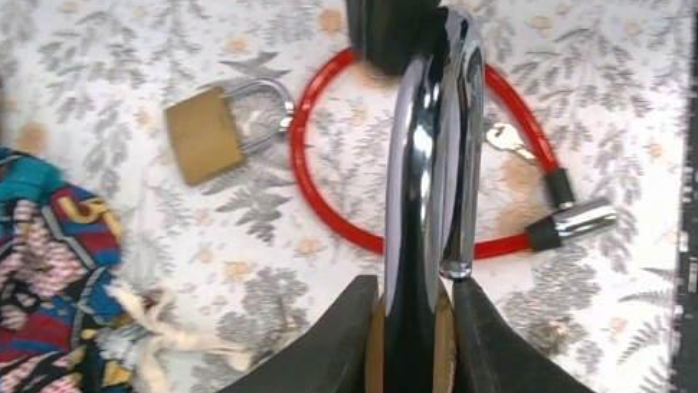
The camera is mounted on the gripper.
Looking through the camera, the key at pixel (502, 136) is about 18.2 inches away.
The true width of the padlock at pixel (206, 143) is 2.4 inches.
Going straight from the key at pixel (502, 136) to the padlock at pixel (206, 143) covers 8.9 inches.
